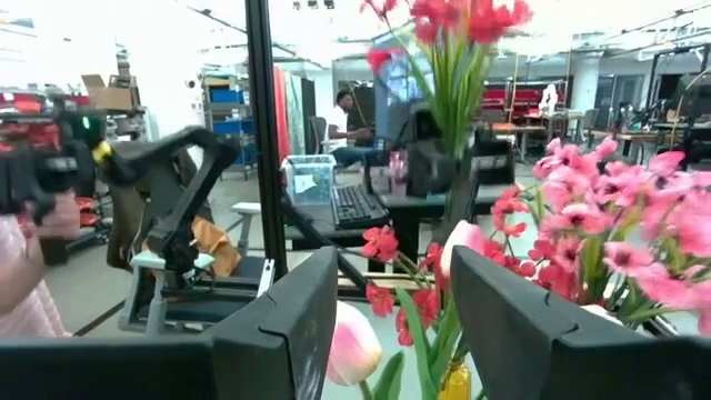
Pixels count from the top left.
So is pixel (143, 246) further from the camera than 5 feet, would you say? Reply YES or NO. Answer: NO
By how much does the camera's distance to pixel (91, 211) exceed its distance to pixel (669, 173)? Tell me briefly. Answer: Roughly 10.2 feet farther from the camera.
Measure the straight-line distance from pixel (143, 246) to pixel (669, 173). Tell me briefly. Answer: Roughly 4.7 feet.
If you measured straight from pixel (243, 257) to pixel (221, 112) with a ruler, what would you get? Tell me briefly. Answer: approx 12.3 feet
